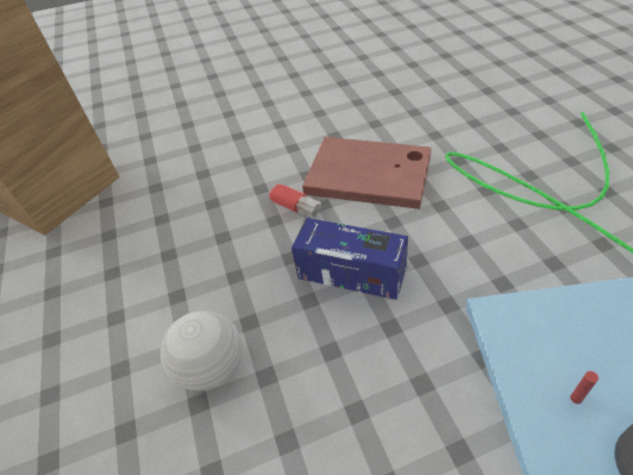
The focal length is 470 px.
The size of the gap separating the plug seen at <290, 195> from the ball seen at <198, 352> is 0.107 m.
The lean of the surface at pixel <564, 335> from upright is 90 deg.
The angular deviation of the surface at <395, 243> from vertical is 90 deg.
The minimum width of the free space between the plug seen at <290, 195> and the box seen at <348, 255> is 0.028 m.
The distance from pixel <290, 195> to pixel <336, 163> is 0.050 m.
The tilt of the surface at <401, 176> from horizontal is 0 deg.
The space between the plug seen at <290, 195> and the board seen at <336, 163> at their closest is 0.006 m.
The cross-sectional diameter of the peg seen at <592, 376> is 0.006 m.
